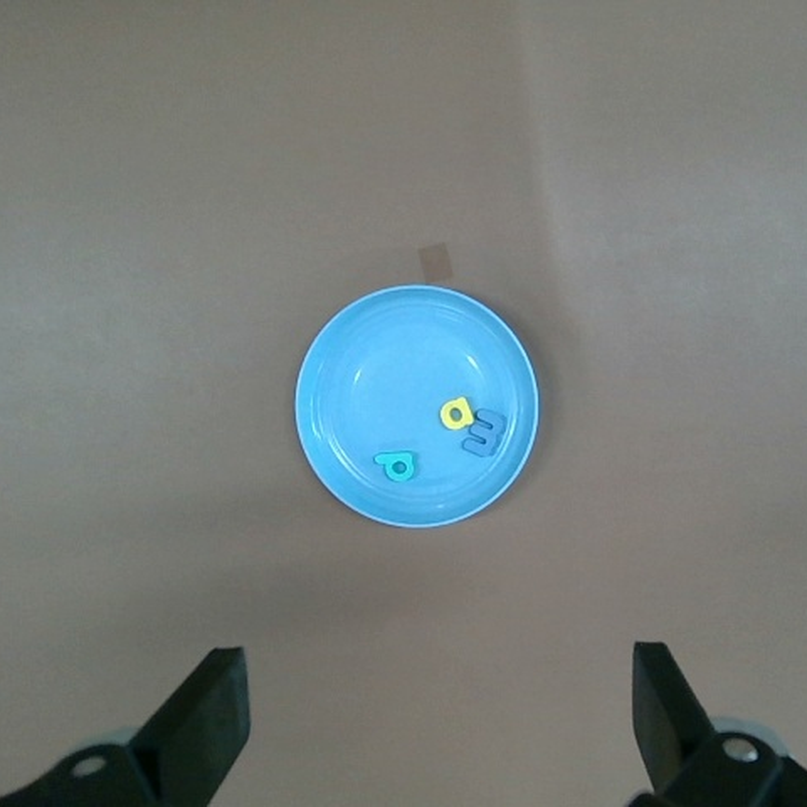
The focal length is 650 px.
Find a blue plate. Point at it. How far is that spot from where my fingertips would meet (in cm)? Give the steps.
Where the fingertips would meet: at (443, 657), depth ≈ 16.4 cm
Blue plate: at (414, 348), depth ≈ 54.6 cm
Forward = object depth - fingertip depth = 54.6 - 16.4 = 38.2 cm
Right of the fingertips ≈ -4.8 cm
Down from the fingertips ≈ -11.4 cm
Total distance = sqrt(forward^2 + right^2 + down^2) = sqrt(38.2^2 + (-4.8)^2 + (-11.4)^2) = 40.2 cm
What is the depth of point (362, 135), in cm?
53.8
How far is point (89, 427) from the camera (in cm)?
56.1
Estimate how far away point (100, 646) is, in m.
0.578
